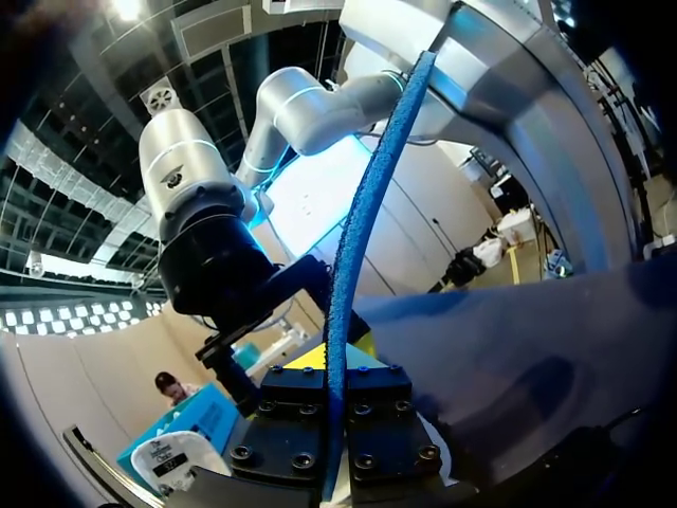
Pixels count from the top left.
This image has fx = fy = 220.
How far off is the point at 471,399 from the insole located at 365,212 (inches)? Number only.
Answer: 8.8
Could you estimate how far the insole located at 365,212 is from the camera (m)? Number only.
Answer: 0.068
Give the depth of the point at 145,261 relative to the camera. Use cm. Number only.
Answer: 436.2
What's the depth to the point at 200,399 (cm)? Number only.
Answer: 44.1
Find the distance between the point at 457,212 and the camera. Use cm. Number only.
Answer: 231.1
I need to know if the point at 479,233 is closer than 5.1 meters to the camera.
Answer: yep
